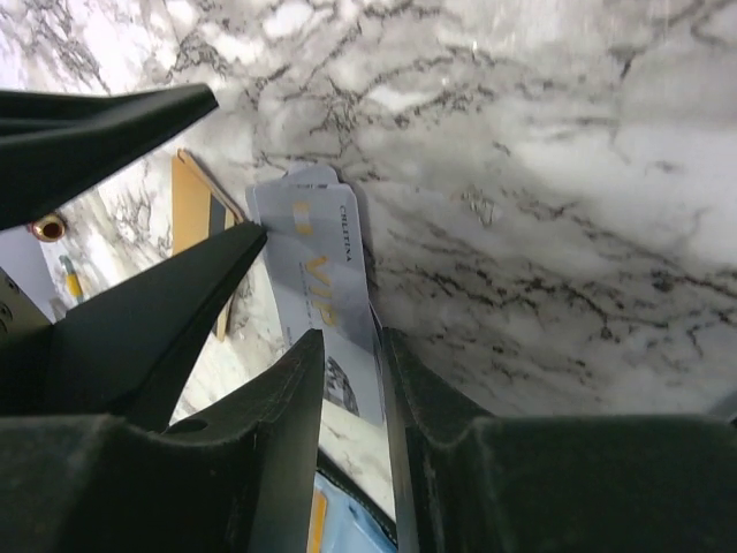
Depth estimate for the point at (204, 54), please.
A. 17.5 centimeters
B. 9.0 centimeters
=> A. 17.5 centimeters
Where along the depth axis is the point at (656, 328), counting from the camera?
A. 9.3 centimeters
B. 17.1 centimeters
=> A. 9.3 centimeters
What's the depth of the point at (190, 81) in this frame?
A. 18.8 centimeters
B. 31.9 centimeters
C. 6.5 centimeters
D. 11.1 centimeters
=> A. 18.8 centimeters
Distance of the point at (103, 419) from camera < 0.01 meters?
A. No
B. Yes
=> A. No
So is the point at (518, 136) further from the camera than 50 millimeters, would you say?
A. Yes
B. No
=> A. Yes
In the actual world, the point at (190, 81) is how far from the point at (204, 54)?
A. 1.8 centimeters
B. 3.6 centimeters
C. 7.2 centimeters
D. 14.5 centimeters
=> A. 1.8 centimeters
